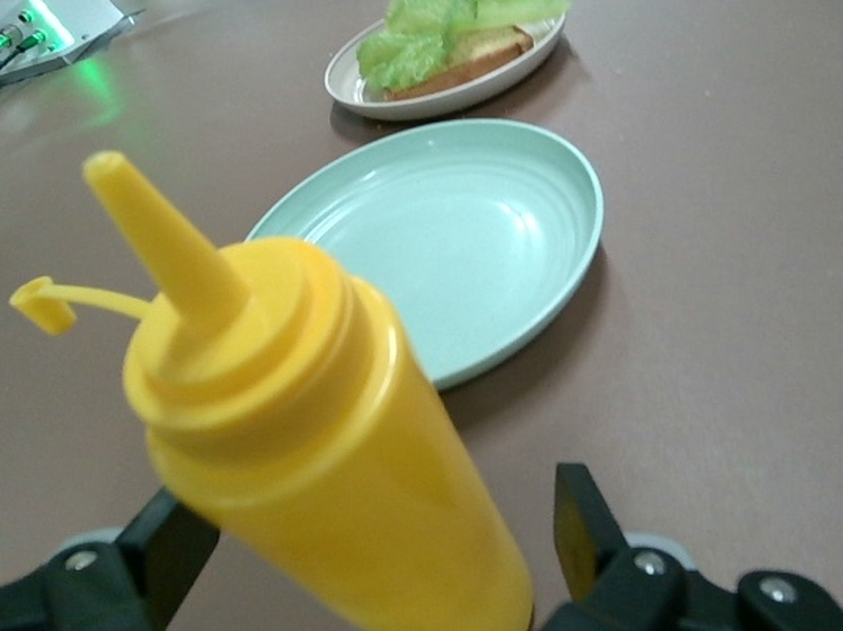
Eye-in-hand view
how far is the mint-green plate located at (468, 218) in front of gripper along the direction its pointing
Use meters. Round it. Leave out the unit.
0.18
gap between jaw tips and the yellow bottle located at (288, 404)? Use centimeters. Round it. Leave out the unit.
9
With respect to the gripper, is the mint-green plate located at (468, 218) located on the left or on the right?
right
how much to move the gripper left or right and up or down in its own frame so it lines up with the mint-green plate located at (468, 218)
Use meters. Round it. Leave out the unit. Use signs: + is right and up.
0.03, 0.06
